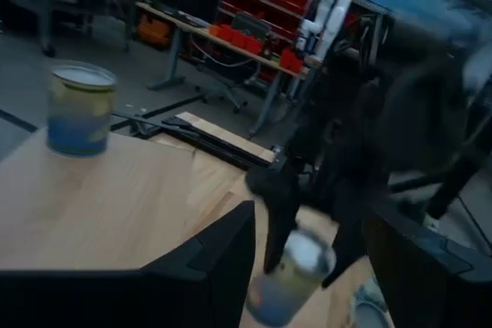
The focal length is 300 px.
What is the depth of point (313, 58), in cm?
272.6
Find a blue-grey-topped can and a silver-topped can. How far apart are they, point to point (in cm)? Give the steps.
Blue-grey-topped can: at (82, 87), depth ~ 32.3 cm
Silver-topped can: at (281, 291), depth ~ 30.3 cm
Difference across the image ~ 30.8 cm
Depth difference = 32.3 - 30.3 = 2.0 cm
Distance = sqrt(difference across the image**2 + depth difference**2) = sqrt(30.8**2 + 2.0**2) = 30.9 cm
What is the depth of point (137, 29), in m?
4.385
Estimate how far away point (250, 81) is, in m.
3.540
